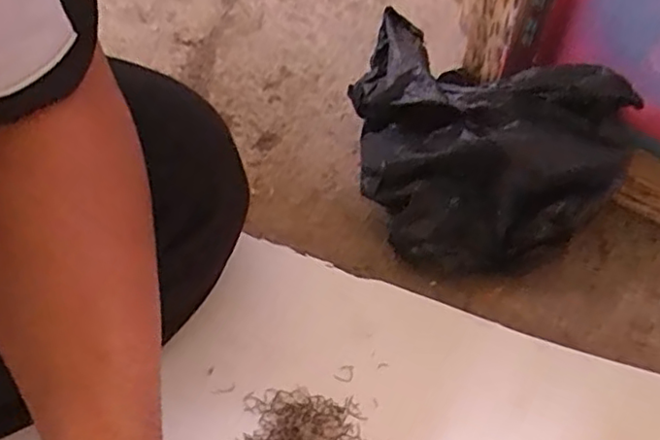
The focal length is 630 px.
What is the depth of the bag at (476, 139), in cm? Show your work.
Edge pixels: (347, 94), (626, 171)
Physical size ≈ 22.2 cm
Size in the image = √((626 - 347)² + (171 - 94)²) = 289 px
Depth = focal length · physical size / size in the image = 630 · 22.2 / 289 = 48.4 cm
